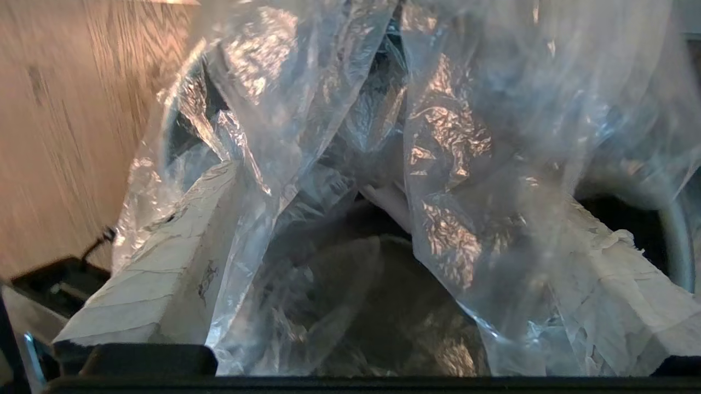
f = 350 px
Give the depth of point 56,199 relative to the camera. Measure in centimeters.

Approximately 86.6 cm.

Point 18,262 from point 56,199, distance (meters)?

Approximately 0.467 m.

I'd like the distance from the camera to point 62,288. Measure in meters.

Approximately 0.472 m.

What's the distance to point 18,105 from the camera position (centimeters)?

Approximately 75.9 cm.

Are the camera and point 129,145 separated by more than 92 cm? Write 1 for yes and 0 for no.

0

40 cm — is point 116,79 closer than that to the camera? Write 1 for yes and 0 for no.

0

